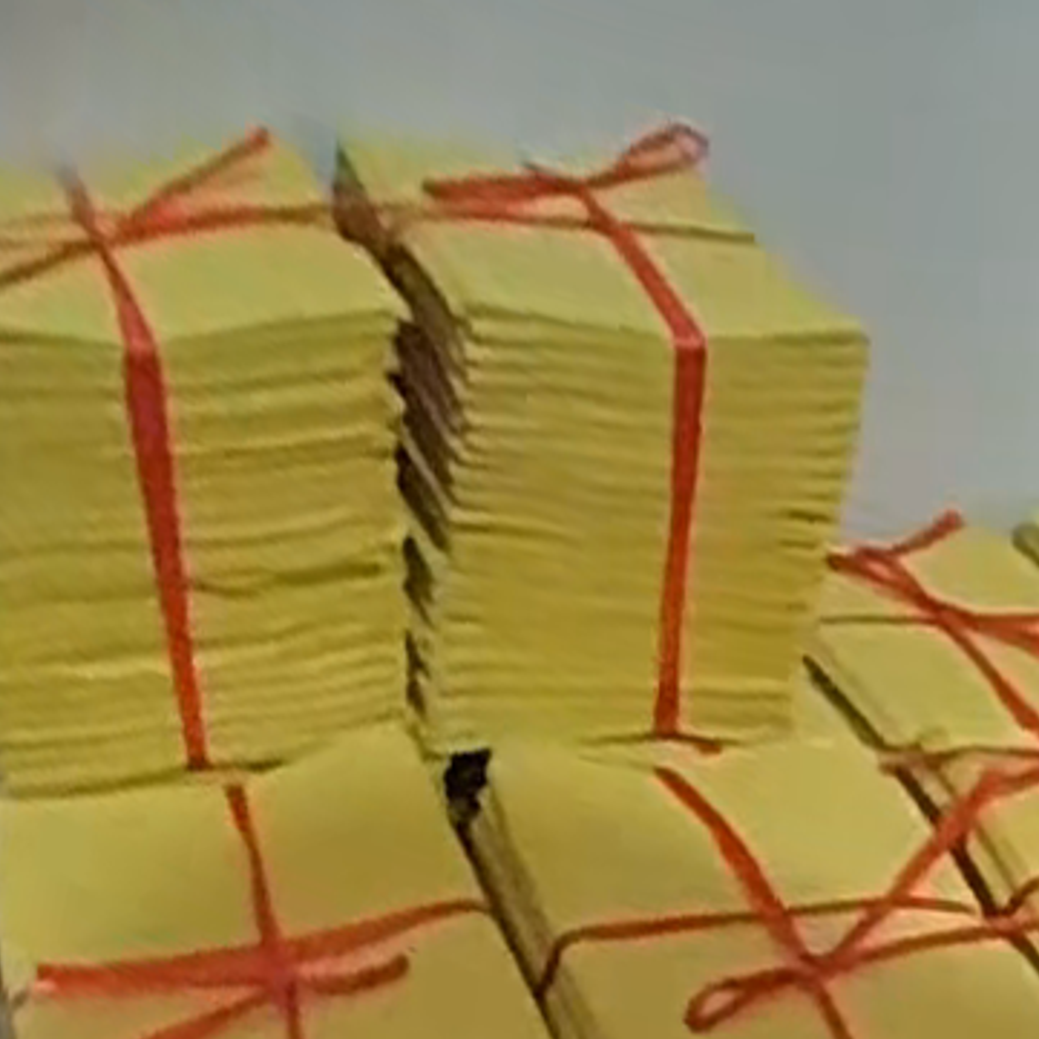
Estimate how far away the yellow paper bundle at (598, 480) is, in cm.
67.8
